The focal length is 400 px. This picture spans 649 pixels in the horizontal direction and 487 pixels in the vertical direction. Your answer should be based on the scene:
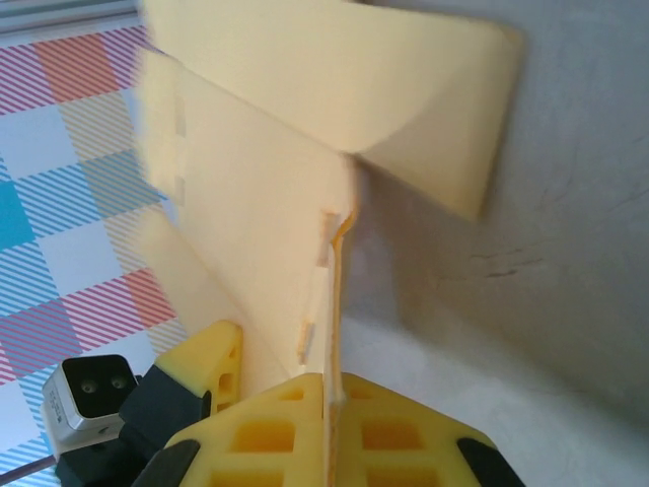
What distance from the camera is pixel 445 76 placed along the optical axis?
0.080 m

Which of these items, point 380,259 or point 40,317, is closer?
point 380,259

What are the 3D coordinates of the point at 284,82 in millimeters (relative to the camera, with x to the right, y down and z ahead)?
(-12, -56, 137)

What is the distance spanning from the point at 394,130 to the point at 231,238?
0.123 metres

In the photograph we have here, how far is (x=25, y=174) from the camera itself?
54.7 cm

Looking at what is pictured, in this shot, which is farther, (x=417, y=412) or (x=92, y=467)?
(x=92, y=467)

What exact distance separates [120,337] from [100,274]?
0.317 feet

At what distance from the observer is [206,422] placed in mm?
69

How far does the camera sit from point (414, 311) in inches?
5.10

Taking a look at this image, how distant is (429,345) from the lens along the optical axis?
0.420 ft

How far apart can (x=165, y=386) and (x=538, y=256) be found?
16.8cm

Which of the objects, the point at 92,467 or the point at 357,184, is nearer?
the point at 357,184

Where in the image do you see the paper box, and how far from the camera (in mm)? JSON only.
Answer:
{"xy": [254, 203], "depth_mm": 175}

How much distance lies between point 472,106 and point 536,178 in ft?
0.062

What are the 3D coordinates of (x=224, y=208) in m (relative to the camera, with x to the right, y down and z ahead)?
(-0.049, -0.019, 0.204)

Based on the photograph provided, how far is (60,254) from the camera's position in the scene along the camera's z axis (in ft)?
1.837

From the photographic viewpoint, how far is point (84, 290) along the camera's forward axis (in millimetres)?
570

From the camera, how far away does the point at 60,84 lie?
56.2 centimetres
